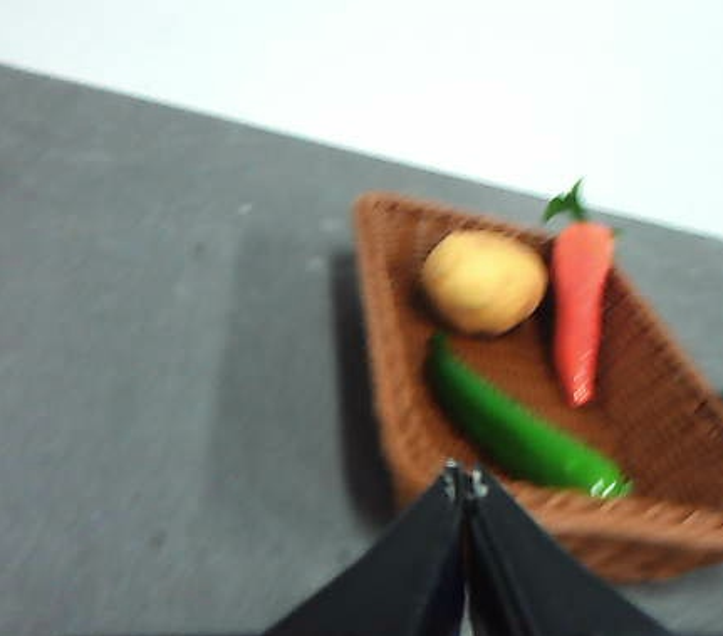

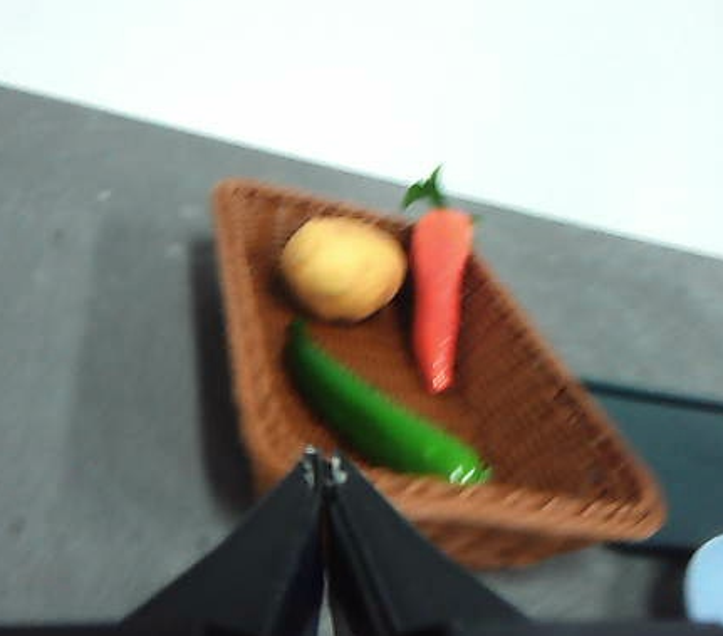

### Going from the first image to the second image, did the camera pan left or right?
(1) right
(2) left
(1)

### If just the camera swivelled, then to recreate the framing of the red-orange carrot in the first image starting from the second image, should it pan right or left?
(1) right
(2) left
(2)

